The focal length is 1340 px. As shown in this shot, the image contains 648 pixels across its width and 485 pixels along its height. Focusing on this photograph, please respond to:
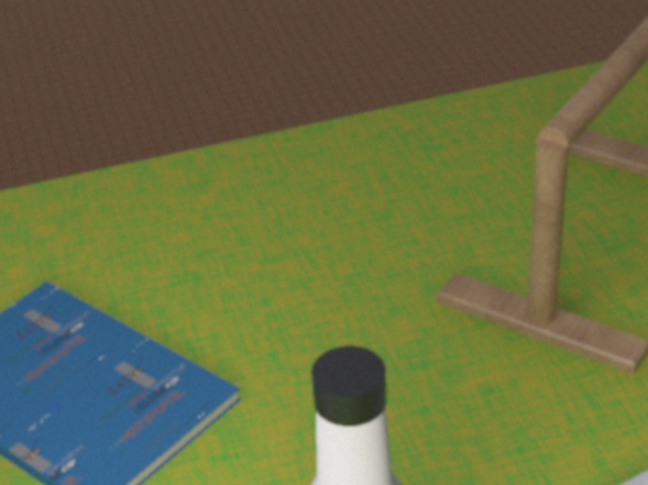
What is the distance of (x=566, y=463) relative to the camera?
89.3 cm

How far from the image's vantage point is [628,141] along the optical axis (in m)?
1.164

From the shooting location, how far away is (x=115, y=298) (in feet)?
3.461

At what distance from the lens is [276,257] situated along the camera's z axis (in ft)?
3.558

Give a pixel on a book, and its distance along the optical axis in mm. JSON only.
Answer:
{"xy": [73, 397], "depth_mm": 952}

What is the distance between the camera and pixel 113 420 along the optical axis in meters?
0.932

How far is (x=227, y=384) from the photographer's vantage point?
0.954 m

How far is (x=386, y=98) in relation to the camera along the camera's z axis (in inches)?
102.90
